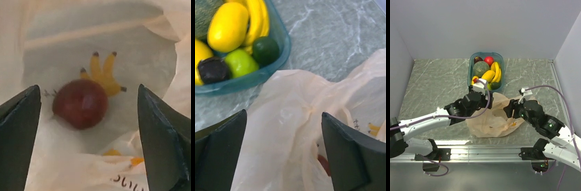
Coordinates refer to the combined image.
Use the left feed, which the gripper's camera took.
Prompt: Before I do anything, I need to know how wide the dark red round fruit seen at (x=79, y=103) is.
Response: around 6.2 centimeters

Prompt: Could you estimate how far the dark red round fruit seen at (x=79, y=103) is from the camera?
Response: around 31.7 centimeters

